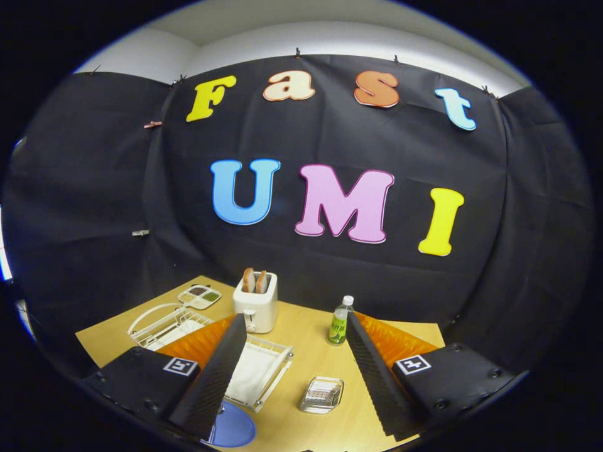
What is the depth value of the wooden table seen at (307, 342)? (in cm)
Its depth is about 54.0 centimetres.
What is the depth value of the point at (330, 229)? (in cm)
Its depth is about 74.2 centimetres.
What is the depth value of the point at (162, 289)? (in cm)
Its depth is about 94.7 centimetres.
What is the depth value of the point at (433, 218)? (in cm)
Its depth is about 65.5 centimetres.
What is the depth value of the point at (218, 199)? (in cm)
Its depth is about 81.3 centimetres.
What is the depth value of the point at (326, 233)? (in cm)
Its depth is about 74.7 centimetres.
